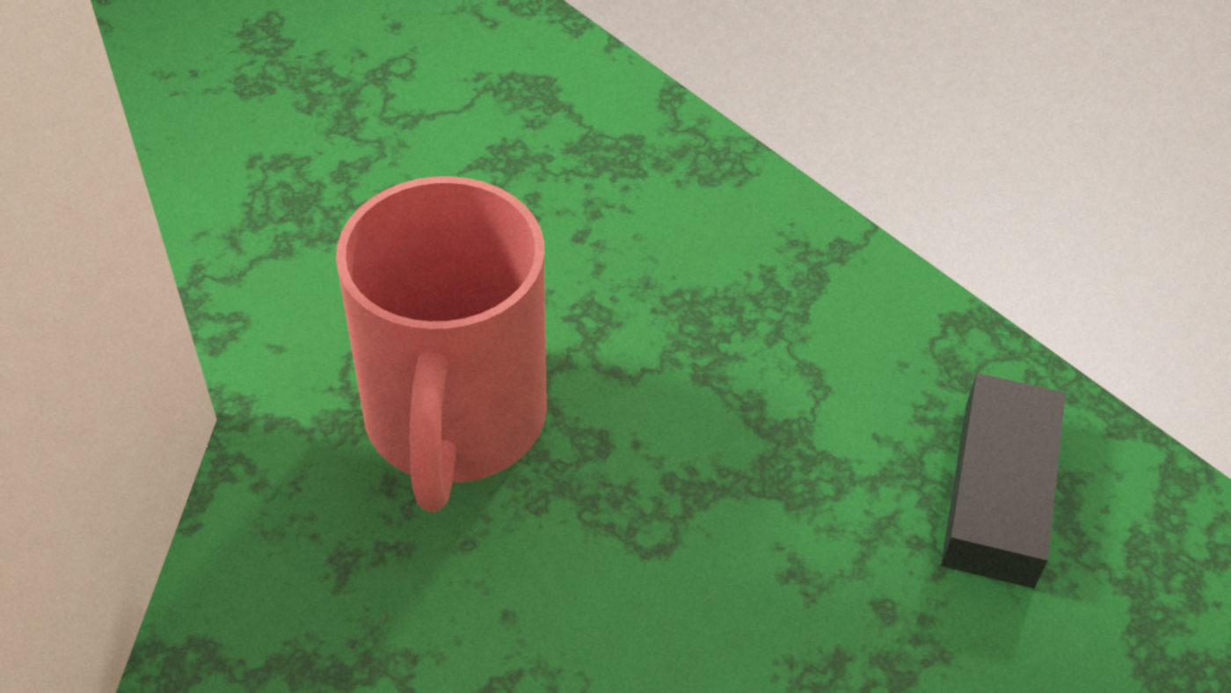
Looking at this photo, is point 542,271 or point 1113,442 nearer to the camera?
point 542,271

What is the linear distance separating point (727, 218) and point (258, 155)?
0.672ft

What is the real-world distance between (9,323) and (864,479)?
0.304m

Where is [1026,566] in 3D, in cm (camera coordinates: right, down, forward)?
(14.1, 7.6, 51.9)

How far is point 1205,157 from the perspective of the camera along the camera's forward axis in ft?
6.603

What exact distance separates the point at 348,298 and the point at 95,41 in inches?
4.59

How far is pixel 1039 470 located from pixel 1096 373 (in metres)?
1.306

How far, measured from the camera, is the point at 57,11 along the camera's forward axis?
0.395 m

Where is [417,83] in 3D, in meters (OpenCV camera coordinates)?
(-0.090, -0.119, 0.686)

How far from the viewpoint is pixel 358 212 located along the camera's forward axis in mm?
513

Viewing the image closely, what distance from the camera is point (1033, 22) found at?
218.4cm

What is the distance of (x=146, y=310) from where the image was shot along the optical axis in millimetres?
481

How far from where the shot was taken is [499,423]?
531 mm

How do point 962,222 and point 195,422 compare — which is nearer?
point 195,422

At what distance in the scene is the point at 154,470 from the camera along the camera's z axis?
505 millimetres

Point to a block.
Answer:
[1005,481]

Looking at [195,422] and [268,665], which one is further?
[195,422]

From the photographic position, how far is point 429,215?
534mm
